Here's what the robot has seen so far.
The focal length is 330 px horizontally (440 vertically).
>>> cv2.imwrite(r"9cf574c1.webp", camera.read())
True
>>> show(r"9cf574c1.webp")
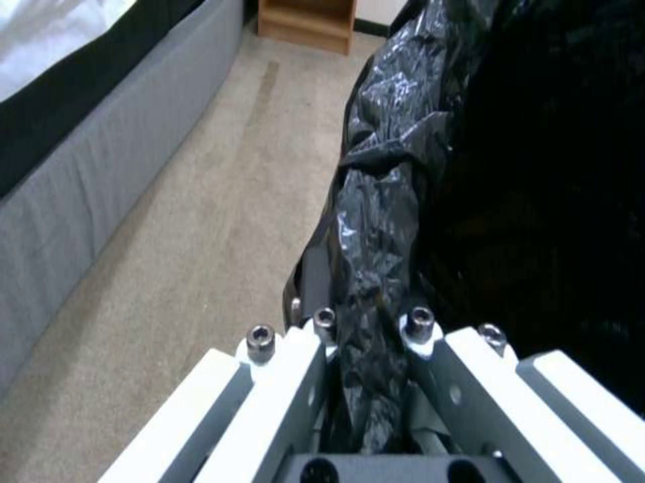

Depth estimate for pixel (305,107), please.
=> 107.1cm
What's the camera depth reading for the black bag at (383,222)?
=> 10.9cm
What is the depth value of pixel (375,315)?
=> 9.7cm
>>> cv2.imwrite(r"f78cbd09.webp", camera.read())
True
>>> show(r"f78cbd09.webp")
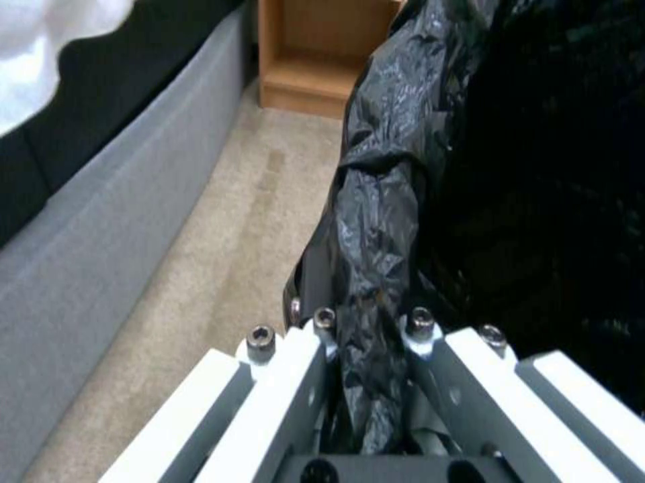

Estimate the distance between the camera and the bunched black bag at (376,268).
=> 10.5cm
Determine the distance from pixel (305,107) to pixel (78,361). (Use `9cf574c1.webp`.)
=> 81.2cm
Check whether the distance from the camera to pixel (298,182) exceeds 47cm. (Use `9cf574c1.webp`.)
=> Yep
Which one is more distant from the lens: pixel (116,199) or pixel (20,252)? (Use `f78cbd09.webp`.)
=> Pixel (116,199)
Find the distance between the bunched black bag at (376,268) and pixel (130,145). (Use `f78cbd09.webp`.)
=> 52.2cm
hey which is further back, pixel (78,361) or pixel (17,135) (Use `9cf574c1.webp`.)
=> Pixel (78,361)
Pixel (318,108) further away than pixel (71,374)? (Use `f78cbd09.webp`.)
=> Yep
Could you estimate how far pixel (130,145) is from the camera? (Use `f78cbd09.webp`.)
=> 50.6cm
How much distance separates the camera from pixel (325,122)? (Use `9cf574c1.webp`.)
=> 103.0cm
